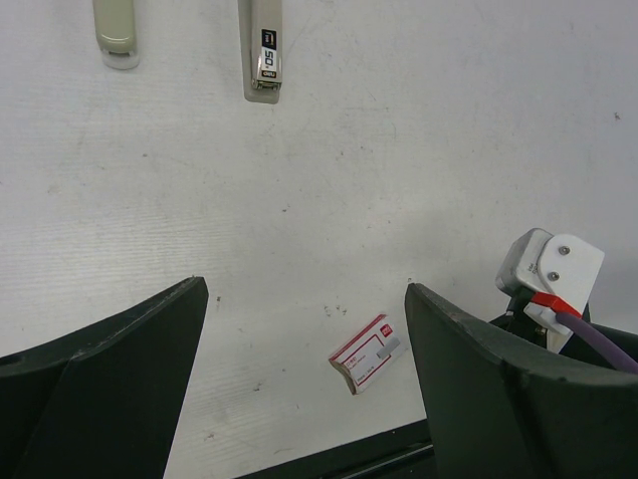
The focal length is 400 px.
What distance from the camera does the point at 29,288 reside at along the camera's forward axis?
281 millimetres

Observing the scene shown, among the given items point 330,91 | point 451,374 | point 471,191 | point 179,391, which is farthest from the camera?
point 471,191

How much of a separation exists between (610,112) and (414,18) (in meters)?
0.33

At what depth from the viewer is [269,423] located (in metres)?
0.32

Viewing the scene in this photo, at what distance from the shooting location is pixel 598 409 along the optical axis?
47 millimetres

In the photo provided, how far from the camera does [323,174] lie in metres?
0.38

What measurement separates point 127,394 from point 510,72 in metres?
0.55

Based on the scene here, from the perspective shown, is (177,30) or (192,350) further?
(177,30)

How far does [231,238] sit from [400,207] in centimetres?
17.4

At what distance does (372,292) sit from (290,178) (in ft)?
0.43

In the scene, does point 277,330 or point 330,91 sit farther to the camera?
point 330,91

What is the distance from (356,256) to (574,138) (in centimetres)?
36.5

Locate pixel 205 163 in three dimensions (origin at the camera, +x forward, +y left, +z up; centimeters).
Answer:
(34.1, 9.8, 6.6)

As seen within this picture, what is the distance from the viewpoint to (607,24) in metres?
0.58

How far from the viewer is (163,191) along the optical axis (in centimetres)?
32.5

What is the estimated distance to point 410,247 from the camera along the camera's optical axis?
1.314 ft

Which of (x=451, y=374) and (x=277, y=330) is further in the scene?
(x=277, y=330)

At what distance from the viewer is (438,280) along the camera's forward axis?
0.41m

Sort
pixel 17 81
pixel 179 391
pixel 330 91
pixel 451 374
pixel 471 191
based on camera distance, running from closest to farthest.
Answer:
pixel 451 374 < pixel 179 391 < pixel 17 81 < pixel 330 91 < pixel 471 191

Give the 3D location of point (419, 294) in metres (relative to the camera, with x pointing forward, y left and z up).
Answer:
(0.128, -0.033, -0.018)

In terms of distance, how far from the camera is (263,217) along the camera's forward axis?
0.35 m

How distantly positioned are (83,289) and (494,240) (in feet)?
1.32

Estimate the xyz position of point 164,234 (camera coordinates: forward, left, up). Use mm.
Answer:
(319, 125, 4)
